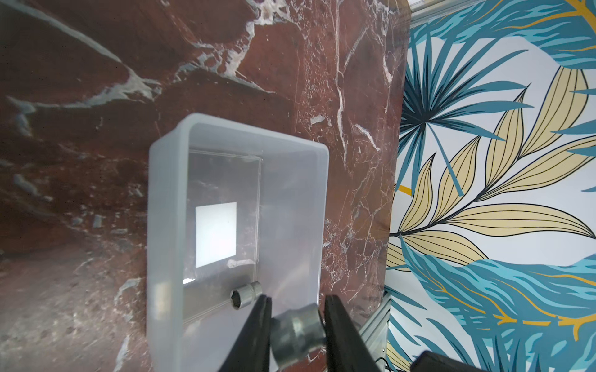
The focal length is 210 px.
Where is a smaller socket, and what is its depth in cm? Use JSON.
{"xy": [247, 294], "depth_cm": 18.3}
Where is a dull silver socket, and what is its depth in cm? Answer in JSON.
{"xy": [298, 331], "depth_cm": 8.0}
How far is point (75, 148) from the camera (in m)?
0.110
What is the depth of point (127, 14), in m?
0.120
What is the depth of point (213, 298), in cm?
17.6
